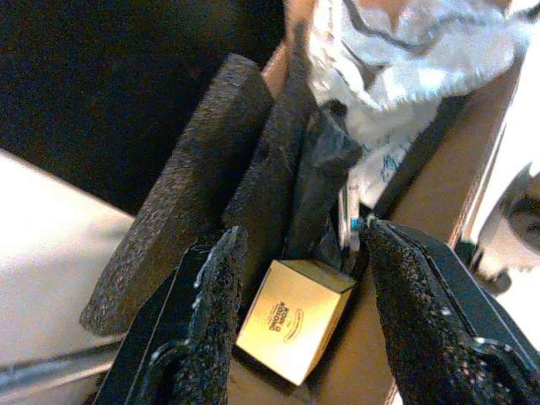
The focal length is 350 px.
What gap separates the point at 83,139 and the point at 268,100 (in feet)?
0.52

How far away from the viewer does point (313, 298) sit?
33.5 centimetres

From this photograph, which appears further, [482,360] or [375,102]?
[375,102]

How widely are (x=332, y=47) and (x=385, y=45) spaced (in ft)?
0.15

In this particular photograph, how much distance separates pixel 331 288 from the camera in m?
0.33

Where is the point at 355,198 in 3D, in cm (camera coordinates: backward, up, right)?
(-45.6, 0.7, 11.1)

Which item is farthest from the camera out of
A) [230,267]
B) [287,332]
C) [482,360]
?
[287,332]

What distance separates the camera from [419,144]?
1.269ft

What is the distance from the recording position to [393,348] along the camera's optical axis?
0.273 ft

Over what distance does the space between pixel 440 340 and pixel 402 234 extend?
1.26 inches

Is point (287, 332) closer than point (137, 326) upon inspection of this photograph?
No

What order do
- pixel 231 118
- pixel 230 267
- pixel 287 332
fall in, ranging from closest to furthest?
1. pixel 230 267
2. pixel 231 118
3. pixel 287 332

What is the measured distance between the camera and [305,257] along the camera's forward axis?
41.2cm

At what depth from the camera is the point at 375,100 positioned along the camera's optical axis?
0.32 meters

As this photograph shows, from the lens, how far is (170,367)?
61 mm

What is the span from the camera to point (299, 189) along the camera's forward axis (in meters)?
0.34

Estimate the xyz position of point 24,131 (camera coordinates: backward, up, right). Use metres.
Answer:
(-0.163, 0.034, -0.116)

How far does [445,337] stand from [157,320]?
53 mm

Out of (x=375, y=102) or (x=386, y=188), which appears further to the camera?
(x=386, y=188)

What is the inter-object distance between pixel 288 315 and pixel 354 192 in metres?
0.19

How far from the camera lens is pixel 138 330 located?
6.5cm

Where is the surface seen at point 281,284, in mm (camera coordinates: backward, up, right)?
(-349, -81, 10)

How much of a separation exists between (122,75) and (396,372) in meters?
0.20
